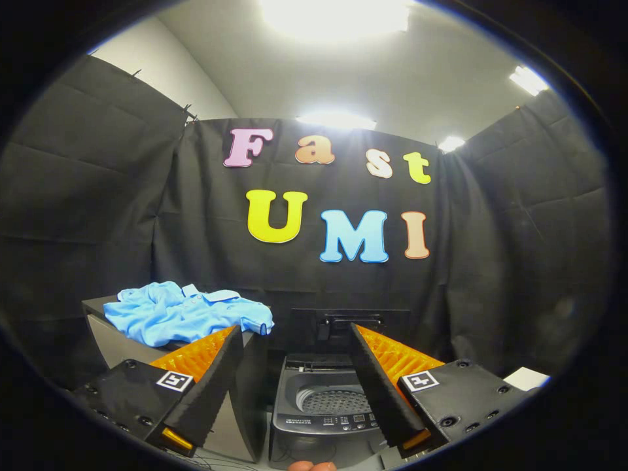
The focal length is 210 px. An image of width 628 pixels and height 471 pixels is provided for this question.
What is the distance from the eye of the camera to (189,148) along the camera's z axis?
0.999 meters

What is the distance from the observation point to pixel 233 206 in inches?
41.62

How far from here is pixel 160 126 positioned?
82.7cm

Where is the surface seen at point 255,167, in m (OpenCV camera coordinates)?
(-0.327, -0.446, 1.134)

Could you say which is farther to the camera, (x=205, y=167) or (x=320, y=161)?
(x=320, y=161)

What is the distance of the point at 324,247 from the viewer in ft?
3.520

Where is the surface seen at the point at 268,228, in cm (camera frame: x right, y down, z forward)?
(-23.2, -4.2, 108.0)

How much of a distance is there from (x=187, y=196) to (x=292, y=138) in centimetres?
73.7

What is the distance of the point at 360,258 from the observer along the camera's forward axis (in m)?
1.065

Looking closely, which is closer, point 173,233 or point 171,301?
point 171,301

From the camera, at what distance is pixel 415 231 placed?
1.121m

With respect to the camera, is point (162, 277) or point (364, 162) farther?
point (364, 162)

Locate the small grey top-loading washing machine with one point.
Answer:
(328, 409)

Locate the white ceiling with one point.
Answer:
(400, 72)

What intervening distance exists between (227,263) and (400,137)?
1.458 m

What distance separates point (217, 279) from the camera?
0.973 meters

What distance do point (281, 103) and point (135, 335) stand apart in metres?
2.837

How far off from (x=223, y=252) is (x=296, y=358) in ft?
2.313

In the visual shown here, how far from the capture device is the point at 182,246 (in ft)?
2.985
